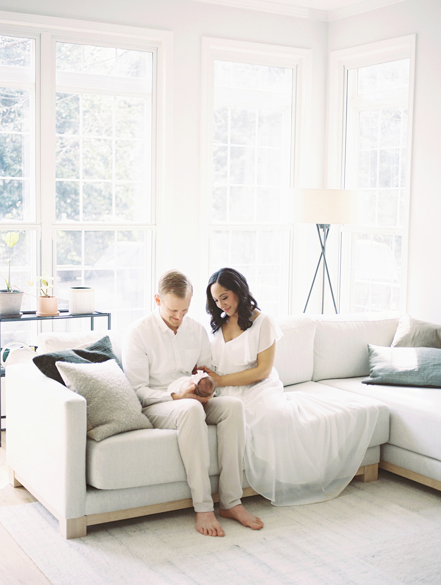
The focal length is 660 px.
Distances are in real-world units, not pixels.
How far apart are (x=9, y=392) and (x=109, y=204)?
194cm

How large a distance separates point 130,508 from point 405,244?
2.99 meters

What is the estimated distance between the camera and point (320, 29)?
552 cm

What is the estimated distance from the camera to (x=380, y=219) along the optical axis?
17.3 ft

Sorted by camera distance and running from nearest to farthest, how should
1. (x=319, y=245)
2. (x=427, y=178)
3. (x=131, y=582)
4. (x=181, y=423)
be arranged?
(x=131, y=582) → (x=181, y=423) → (x=427, y=178) → (x=319, y=245)

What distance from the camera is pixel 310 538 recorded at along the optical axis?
2873mm

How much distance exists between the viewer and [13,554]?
2689mm

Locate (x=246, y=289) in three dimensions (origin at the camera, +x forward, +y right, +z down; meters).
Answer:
(3.42, 0.13, -0.02)

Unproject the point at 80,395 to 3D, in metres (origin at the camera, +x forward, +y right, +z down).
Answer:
(2.87, -0.61, 0.45)

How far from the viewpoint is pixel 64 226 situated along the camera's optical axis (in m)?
4.73

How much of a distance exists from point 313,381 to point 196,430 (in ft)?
4.65

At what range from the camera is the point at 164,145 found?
16.3 ft

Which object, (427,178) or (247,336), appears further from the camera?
(427,178)

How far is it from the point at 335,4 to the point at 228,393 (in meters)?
3.51

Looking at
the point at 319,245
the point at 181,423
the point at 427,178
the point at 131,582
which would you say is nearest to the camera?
the point at 131,582

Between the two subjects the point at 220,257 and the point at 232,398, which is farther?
the point at 220,257

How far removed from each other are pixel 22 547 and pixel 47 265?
7.62 ft

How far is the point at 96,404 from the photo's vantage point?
2932 millimetres

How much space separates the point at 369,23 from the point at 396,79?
1.69ft

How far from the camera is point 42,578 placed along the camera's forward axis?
8.22ft

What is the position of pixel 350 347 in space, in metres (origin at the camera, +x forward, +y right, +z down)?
(4.23, 0.83, 0.35)

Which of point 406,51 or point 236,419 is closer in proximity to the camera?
point 236,419

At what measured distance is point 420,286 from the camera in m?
4.83
